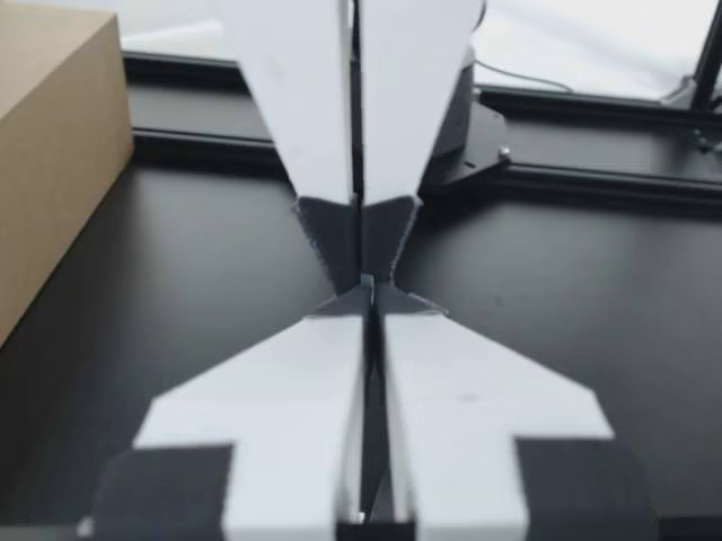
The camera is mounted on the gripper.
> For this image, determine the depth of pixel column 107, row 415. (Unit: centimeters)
39.7 cm
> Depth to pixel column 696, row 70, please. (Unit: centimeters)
73.4 cm
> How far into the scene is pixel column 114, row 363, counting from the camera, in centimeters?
42.7 cm
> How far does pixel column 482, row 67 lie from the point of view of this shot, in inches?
31.8 in
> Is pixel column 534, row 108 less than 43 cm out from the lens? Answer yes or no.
no
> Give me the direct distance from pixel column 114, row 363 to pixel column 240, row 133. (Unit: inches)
11.5 in
